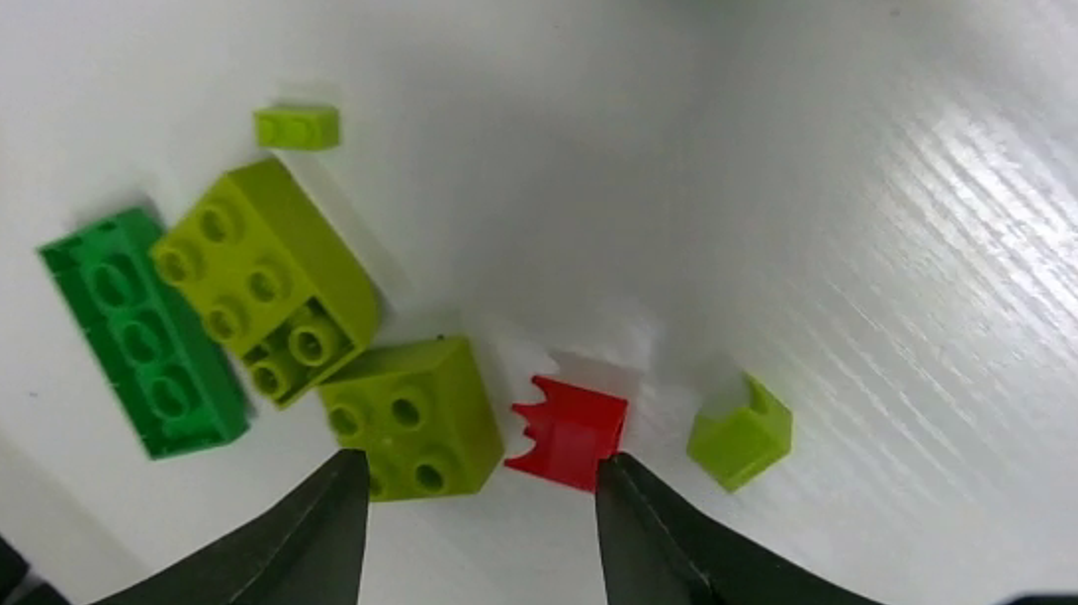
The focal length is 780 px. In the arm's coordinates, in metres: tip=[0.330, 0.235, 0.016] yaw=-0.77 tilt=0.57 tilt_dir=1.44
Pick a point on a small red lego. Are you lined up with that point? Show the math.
Small red lego: at (574, 428)
Where the gripper would land: (530, 397)
Offset right in the image ~ 0.013 m
Offset up in the image ~ -0.002 m
Image right, in the arm's axes = (cos(yaw), sin(yaw)) = (cos(-0.77), sin(-0.77)) = (0.718, -0.696)
Image up, in the arm's axes = (-sin(yaw), cos(yaw)) = (0.696, 0.718)
Move = offset right * image right + offset up * image up = 0.013 * (0.718, -0.696) + (-0.002) * (0.696, 0.718) = (0.008, -0.010) m
Target = tip + move = (0.330, 0.235) + (0.008, -0.010) = (0.338, 0.225) m
Distance to move = sqrt(0.008**2 + (-0.010)**2) = 0.013 m
Lined up (within 0.02 m)? 0.013 < 0.02, so yes
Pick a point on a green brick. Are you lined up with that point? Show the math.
Green brick: at (175, 384)
Where the gripper would land: (530, 397)
Offset right in the image ~ -0.093 m
Offset up in the image ~ -0.008 m
Image right, in the arm's axes = (cos(yaw), sin(yaw)) = (cos(-0.77), sin(-0.77)) = (0.718, -0.696)
Image up, in the arm's axes = (-sin(yaw), cos(yaw)) = (0.696, 0.718)
Move = offset right * image right + offset up * image up = -0.093 * (0.718, -0.696) + (-0.008) * (0.696, 0.718) = (-0.072, 0.059) m
Target = tip + move = (0.330, 0.235) + (-0.072, 0.059) = (0.258, 0.294) m
Distance to move = sqrt((-0.072)**2 + 0.059**2) = 0.093 m
Lined up (within 0.02 m)? 0.093 >= 0.02, so no
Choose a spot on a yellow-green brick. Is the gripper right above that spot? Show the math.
Yellow-green brick: at (279, 293)
Where the gripper would land: (530, 397)
Offset right in the image ~ -0.050 m
Offset up in the image ~ 0.026 m
Image right, in the arm's axes = (cos(yaw), sin(yaw)) = (cos(-0.77), sin(-0.77)) = (0.718, -0.696)
Image up, in the arm's axes = (-sin(yaw), cos(yaw)) = (0.696, 0.718)
Move = offset right * image right + offset up * image up = -0.050 * (0.718, -0.696) + 0.026 * (0.696, 0.718) = (-0.018, 0.053) m
Target = tip + move = (0.330, 0.235) + (-0.018, 0.053) = (0.312, 0.288) m
Distance to move = sqrt((-0.018)**2 + 0.053**2) = 0.056 m
Lined up (within 0.02 m)? 0.056 >= 0.02, so no
